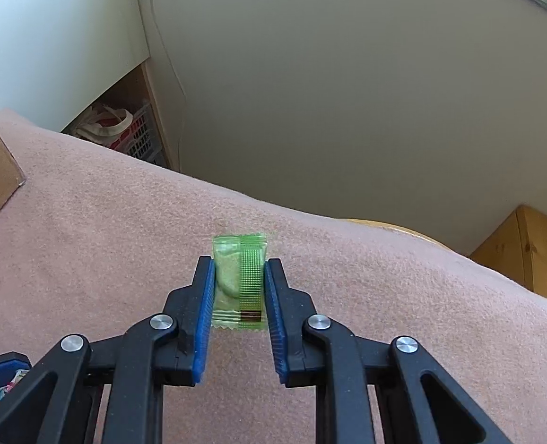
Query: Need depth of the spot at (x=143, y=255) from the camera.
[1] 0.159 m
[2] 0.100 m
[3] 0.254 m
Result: 1
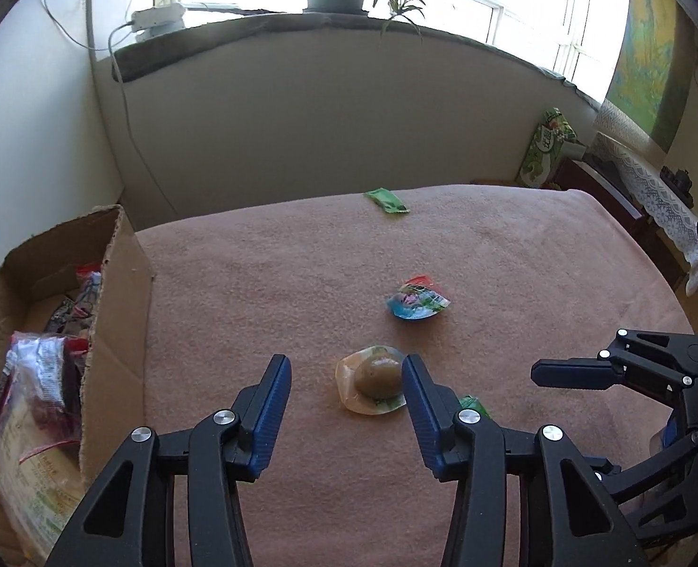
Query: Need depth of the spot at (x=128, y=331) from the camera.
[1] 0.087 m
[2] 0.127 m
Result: 2
